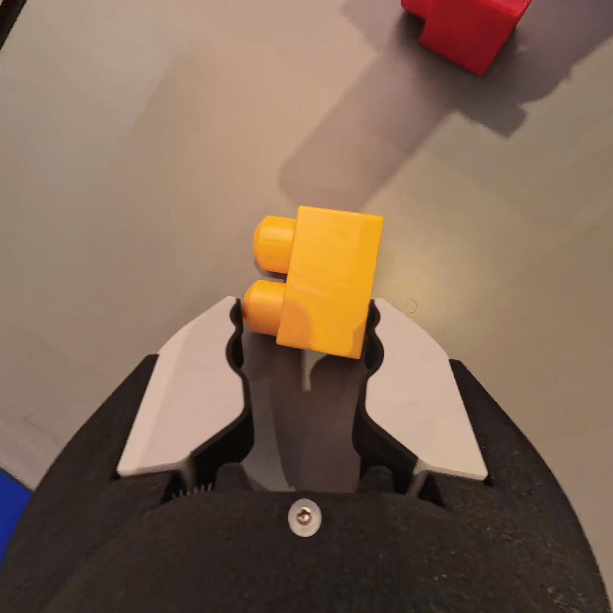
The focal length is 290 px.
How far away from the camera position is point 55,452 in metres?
0.169

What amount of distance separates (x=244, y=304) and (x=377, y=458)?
0.090 m

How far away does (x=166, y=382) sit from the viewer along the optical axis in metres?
0.080

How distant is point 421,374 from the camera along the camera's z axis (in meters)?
0.084

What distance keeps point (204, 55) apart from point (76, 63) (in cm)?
7.9

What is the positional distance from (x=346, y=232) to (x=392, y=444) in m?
0.090

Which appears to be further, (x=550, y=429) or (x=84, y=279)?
(x=84, y=279)

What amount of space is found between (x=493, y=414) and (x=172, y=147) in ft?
0.653

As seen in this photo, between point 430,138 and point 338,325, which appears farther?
point 430,138

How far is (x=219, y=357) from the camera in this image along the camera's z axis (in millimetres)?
89

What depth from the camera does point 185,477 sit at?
6.0 centimetres

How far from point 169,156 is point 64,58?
90 mm

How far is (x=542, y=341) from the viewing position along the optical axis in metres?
0.146

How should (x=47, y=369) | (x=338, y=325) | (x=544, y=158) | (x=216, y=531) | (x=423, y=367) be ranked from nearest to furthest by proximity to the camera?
(x=216, y=531)
(x=423, y=367)
(x=338, y=325)
(x=544, y=158)
(x=47, y=369)

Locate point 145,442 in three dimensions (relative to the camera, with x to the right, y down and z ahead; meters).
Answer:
(-0.037, 0.031, 0.064)

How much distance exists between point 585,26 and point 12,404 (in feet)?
1.250

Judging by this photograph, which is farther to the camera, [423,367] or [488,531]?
[423,367]

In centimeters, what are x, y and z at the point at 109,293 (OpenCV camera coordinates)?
(-11.6, -0.7, 17.0)

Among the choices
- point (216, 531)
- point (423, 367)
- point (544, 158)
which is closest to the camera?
point (216, 531)

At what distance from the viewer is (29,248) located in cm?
17.6

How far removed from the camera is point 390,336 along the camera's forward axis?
0.330 feet

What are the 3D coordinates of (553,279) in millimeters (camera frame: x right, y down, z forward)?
(128, -13, 147)

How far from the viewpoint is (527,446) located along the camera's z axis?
6.4 centimetres
